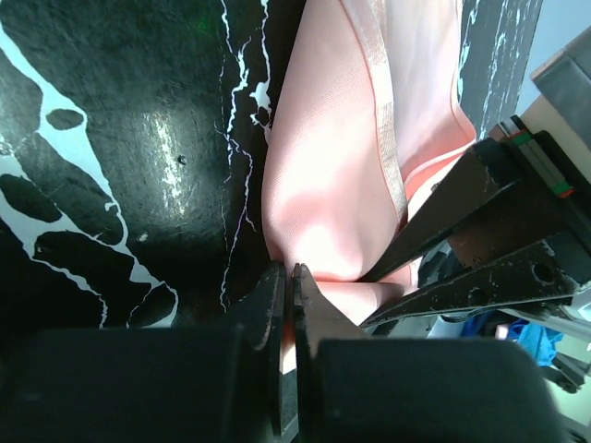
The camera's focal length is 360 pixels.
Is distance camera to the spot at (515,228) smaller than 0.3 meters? yes
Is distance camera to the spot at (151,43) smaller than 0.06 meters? no
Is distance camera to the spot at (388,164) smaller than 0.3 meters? yes
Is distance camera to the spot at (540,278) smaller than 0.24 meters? yes
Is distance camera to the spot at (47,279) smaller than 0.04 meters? no
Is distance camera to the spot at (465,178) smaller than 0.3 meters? yes
